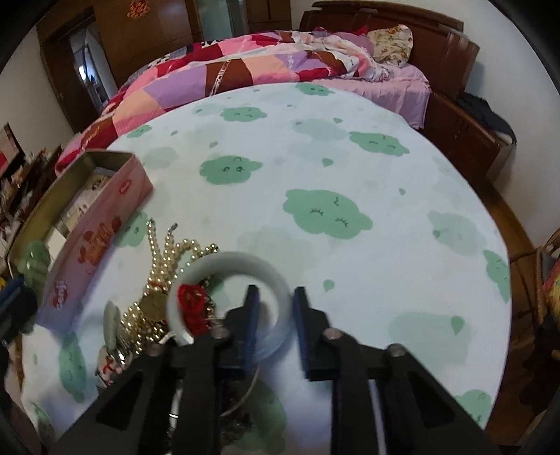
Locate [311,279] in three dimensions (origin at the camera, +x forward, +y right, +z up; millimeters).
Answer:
(138, 25, -27)

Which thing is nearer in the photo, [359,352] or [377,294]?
[359,352]

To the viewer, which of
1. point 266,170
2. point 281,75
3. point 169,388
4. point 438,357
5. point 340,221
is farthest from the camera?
point 281,75

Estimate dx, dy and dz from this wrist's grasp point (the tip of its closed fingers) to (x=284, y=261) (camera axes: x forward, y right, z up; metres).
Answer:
(0.017, 0.007, 0.021)

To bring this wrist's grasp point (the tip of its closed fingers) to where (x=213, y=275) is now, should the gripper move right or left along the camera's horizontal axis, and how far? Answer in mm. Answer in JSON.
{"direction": "left", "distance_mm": 43}

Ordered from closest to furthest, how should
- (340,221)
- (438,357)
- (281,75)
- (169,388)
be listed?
(169,388)
(438,357)
(340,221)
(281,75)

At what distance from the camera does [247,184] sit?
0.622ft

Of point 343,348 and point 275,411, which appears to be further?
point 275,411

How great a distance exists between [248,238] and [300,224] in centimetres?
4.1

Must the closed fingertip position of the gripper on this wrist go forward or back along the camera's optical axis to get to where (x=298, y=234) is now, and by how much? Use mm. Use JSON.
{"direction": "forward", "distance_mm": 27}

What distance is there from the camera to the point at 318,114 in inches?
9.57

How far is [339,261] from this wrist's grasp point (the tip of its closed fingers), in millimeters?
50

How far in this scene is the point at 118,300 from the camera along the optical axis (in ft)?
0.454

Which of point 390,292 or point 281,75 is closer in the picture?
point 390,292

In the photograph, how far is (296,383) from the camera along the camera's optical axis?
0.338ft

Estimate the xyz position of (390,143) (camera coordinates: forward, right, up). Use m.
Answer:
(0.202, 0.135, 0.110)

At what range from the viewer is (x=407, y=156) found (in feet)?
0.620

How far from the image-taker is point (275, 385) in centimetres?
10.3

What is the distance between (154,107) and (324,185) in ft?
2.522

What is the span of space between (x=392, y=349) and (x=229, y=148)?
9.26 inches

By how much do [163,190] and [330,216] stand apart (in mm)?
169

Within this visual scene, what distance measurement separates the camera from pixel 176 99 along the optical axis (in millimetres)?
609

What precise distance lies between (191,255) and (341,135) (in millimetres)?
201

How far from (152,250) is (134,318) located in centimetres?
6.4

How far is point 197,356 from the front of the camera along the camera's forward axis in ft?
0.211

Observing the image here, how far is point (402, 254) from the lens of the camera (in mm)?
137

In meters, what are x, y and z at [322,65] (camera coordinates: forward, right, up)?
(0.729, 0.225, 0.799)
